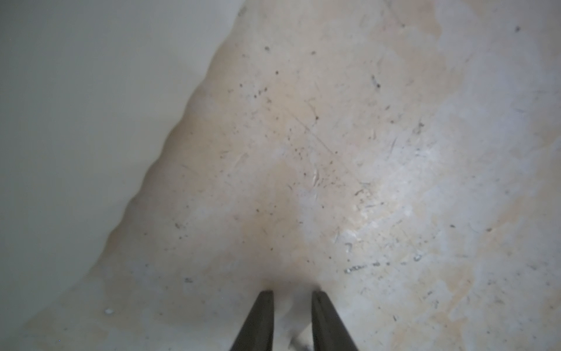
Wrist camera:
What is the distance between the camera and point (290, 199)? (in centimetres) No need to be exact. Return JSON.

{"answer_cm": 8}

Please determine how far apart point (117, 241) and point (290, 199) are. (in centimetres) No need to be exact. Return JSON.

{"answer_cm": 8}

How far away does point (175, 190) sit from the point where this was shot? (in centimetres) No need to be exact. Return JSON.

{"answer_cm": 8}

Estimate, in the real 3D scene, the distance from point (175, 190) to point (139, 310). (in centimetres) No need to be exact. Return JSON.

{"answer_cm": 6}

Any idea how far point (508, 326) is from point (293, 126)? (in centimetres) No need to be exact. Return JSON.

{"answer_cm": 14}

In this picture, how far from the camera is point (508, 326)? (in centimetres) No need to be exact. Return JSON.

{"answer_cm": 10}

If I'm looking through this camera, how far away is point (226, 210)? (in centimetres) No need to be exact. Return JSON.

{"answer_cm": 8}

